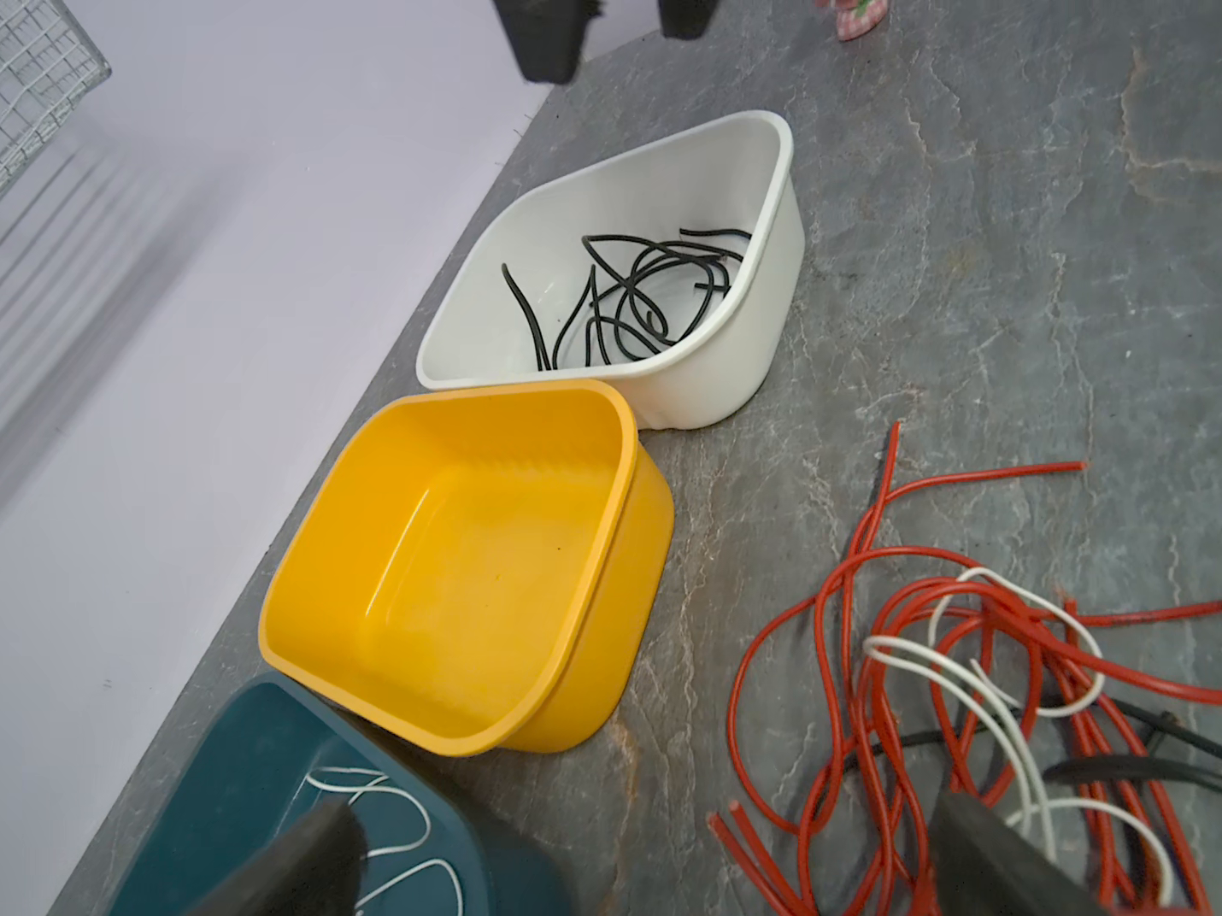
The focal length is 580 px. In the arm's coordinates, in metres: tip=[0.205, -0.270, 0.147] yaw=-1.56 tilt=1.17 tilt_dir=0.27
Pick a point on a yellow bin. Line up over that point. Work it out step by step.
Yellow bin: at (472, 564)
Where the gripper would land: (847, 895)
Error right in the image ~ -0.188 m
Error up in the image ~ 0.171 m
Image right, in the arm's axes = (cos(yaw), sin(yaw)) = (cos(-1.56), sin(-1.56)) = (0.011, -1.000)
Image up, in the arm's axes = (-sin(yaw), cos(yaw)) = (1.000, 0.011)
Move = error right * image right + error up * image up = -0.188 * (0.011, -1.000) + 0.171 * (1.000, 0.011) = (0.169, 0.190) m
Target = tip + move = (0.205, -0.270) + (0.169, 0.190) = (0.374, -0.080) m
Length of the move = sqrt(0.169**2 + 0.190**2) = 0.254 m
Lined up already (within 0.02 m)? 0.254 >= 0.02, so no
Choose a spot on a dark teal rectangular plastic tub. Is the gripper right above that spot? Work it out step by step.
Dark teal rectangular plastic tub: at (279, 735)
Where the gripper would land: (847, 895)
Error right in the image ~ -0.294 m
Error up in the image ~ 0.084 m
Image right, in the arm's axes = (cos(yaw), sin(yaw)) = (cos(-1.56), sin(-1.56)) = (0.011, -1.000)
Image up, in the arm's axes = (-sin(yaw), cos(yaw)) = (1.000, 0.011)
Move = error right * image right + error up * image up = -0.294 * (0.011, -1.000) + 0.084 * (1.000, 0.011) = (0.081, 0.295) m
Target = tip + move = (0.205, -0.270) + (0.081, 0.295) = (0.286, 0.025) m
Length of the move = sqrt(0.081**2 + 0.295**2) = 0.306 m
Lined up (within 0.02 m)? 0.306 >= 0.02, so no
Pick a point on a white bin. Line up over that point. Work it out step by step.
White bin: at (712, 176)
Where the gripper would land: (847, 895)
Error right in the image ~ 0.011 m (as if seen from straight overhead; perspective puts the point's pixel left of the landing spot)
Error up in the image ~ 0.337 m
Image right, in the arm's axes = (cos(yaw), sin(yaw)) = (cos(-1.56), sin(-1.56)) = (0.011, -1.000)
Image up, in the arm's axes = (-sin(yaw), cos(yaw)) = (1.000, 0.011)
Move = error right * image right + error up * image up = 0.011 * (0.011, -1.000) + 0.337 * (1.000, 0.011) = (0.337, -0.007) m
Target = tip + move = (0.205, -0.270) + (0.337, -0.007) = (0.542, -0.277) m
Length of the move = sqrt(0.337**2 + (-0.007)**2) = 0.337 m
Lined up already (within 0.02 m)? 0.337 >= 0.02, so no
